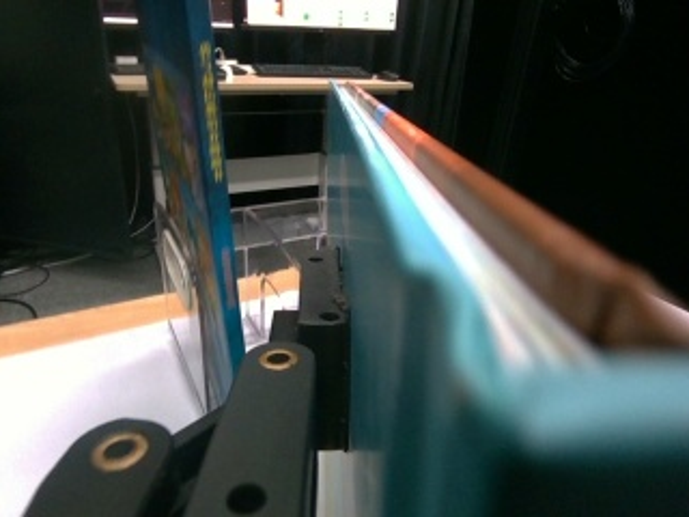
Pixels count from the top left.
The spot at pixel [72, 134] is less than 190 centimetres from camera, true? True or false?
True
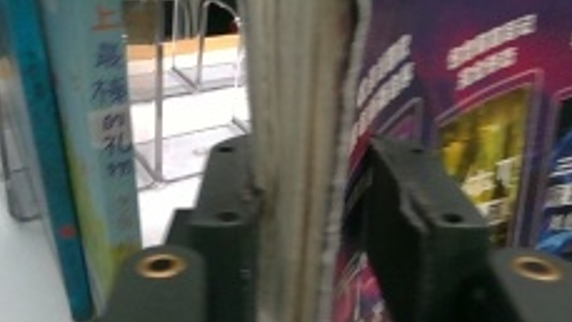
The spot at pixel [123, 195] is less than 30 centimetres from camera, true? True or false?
True
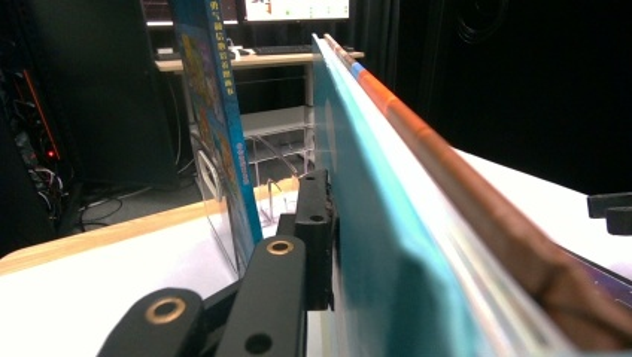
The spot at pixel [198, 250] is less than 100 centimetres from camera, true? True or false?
True
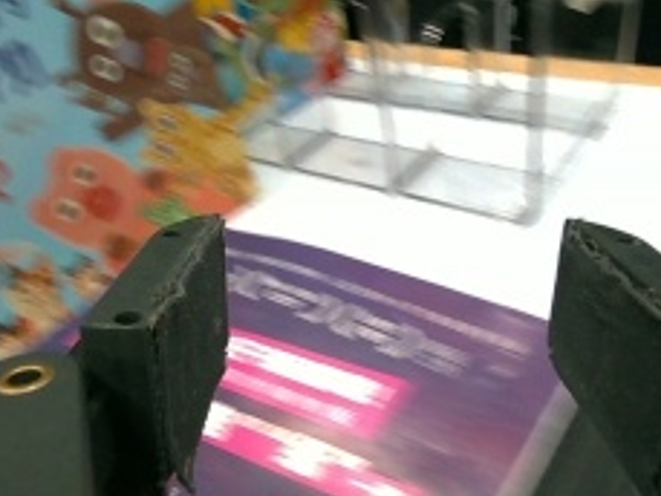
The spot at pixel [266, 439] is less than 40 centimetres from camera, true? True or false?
True
